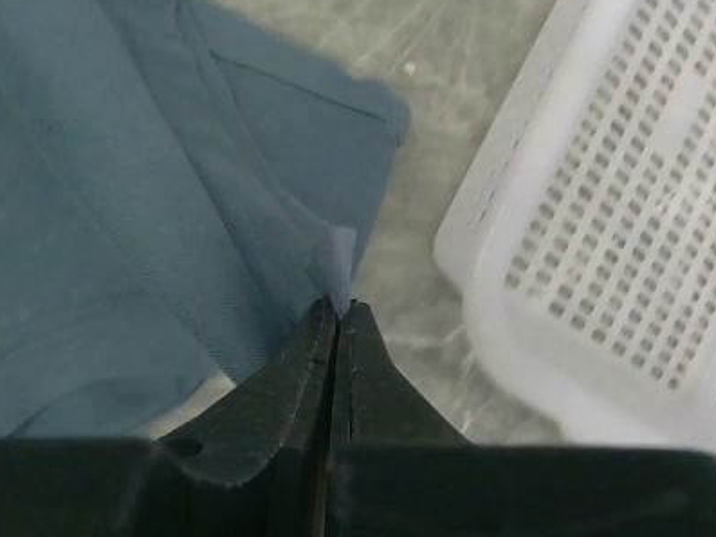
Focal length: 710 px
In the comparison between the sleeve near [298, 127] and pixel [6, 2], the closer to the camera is pixel [6, 2].
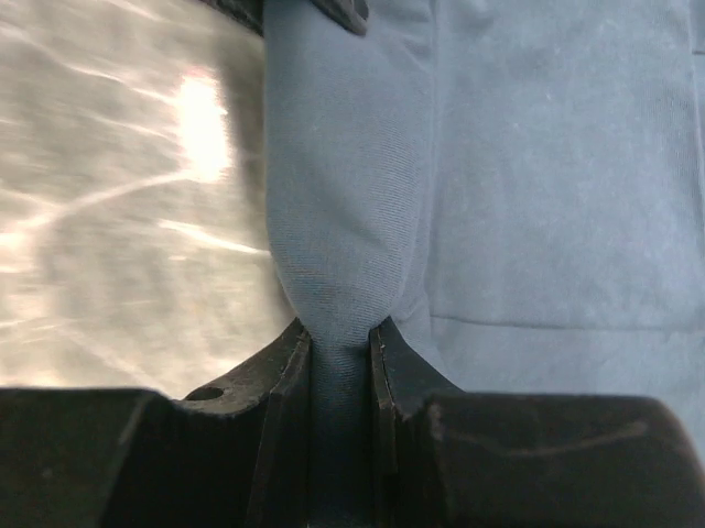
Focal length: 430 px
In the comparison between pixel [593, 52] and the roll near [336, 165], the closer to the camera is the roll near [336, 165].
